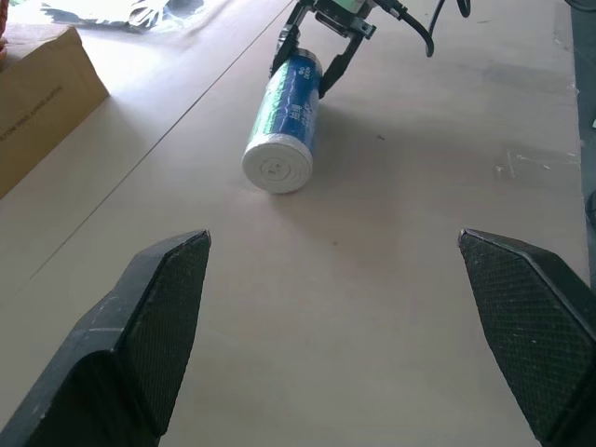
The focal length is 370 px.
**Question:** From this vantage point, how far off is the spot at pixel 259,180? Answer in mm.
**Answer:** Approx. 290 millimetres.

**Question:** In terms of distance from the camera, does the spot at pixel 0,146 exceed the spot at pixel 94,20? Yes or no?
**Answer:** No.

**Question:** Measure the spot at pixel 94,20 to the cylinder near 284,121, straight line. Answer in mm.
**Answer:** Approx. 401 millimetres.

**Question:** The cylinder near 284,121: how much farther than the spot at pixel 128,410? Answer in mm.
**Answer:** Approx. 216 millimetres.

**Question:** I'm trying to tell which is farther from the camera, the spot at pixel 157,330 or the spot at pixel 24,209.
**Answer:** The spot at pixel 24,209.

**Question:** How much distance separates the camera from the spot at pixel 82,90? Answer in mm.
**Answer:** Approx. 373 millimetres.

**Question:** If I drew a straight line from the spot at pixel 157,330 to the spot at pixel 82,90, how long would it be? Answer in mm.
**Answer:** Approx. 396 millimetres.

